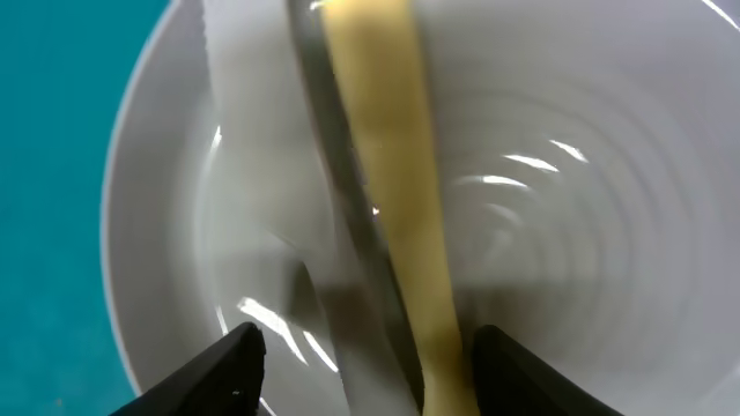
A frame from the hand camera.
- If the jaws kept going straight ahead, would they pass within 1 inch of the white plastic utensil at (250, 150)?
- no
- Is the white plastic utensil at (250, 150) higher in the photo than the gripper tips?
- yes
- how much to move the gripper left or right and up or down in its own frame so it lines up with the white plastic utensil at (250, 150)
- left: 1.1 inches, up: 1.8 inches
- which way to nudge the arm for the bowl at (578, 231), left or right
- right
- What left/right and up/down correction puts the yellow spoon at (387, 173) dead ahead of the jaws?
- right: 0.2 inches, up: 1.7 inches
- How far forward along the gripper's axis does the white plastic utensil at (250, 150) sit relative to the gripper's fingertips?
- 0.7 inches
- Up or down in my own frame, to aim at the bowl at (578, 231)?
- up
